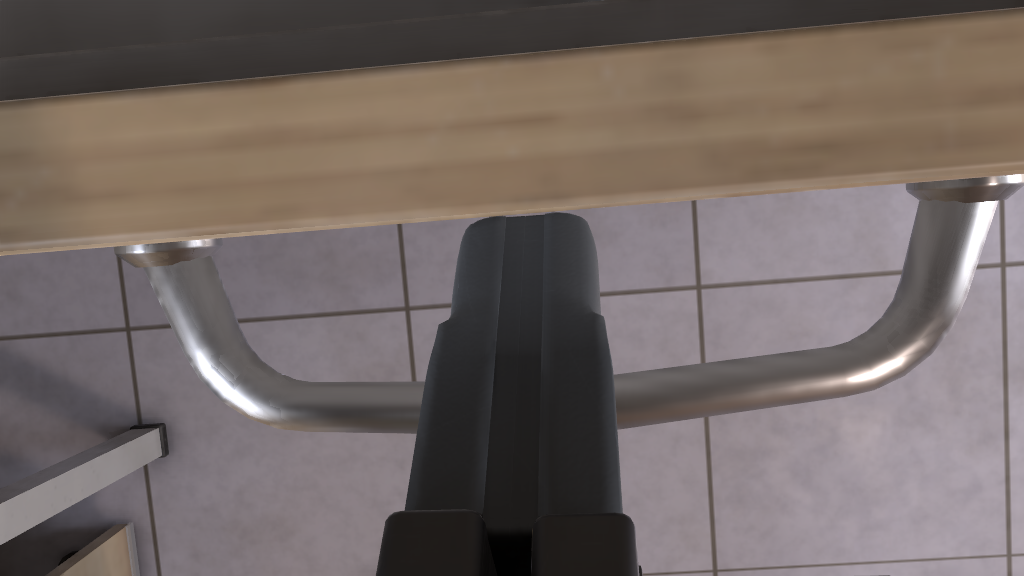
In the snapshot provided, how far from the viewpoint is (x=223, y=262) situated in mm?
840

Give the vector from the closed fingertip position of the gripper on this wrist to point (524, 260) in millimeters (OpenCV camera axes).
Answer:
(-1, 1, -14)

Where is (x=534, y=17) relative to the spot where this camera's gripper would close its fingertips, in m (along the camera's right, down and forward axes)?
(0.000, -0.034, -0.012)

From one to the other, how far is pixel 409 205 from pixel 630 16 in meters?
0.05

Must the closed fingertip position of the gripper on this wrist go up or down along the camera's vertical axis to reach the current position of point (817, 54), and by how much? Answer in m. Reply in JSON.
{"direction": "up", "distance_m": 0.020}

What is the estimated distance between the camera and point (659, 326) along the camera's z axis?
0.82 metres

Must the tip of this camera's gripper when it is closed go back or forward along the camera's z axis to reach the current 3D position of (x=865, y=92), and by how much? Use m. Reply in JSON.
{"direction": "back", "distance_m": 0.042}

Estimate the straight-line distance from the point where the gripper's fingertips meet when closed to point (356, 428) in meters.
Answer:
0.06

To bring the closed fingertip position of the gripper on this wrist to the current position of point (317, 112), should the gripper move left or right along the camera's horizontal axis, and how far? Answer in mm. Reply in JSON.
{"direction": "left", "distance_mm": 25}

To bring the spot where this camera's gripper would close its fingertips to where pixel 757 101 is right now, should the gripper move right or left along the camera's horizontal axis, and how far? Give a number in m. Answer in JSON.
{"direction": "right", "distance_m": 0.024}

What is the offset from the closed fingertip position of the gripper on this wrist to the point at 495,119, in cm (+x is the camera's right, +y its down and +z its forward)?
(-0.5, -1.3, -4.0)

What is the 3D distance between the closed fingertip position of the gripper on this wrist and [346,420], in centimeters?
5.9

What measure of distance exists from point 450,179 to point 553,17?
0.133 feet

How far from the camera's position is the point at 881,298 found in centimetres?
80.9

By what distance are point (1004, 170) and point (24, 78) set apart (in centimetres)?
13.4

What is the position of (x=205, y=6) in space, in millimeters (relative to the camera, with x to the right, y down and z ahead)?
(-75, -69, 198)

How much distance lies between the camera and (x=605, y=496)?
0.281ft

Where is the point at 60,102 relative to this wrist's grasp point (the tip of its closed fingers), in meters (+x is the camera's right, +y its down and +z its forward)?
(-0.055, -0.016, -0.037)

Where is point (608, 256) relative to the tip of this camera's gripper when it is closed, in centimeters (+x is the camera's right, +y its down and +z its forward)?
(9.5, -2.7, 68.9)

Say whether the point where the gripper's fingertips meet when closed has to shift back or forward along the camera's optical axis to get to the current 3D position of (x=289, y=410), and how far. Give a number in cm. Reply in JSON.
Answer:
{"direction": "forward", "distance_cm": 3.3}
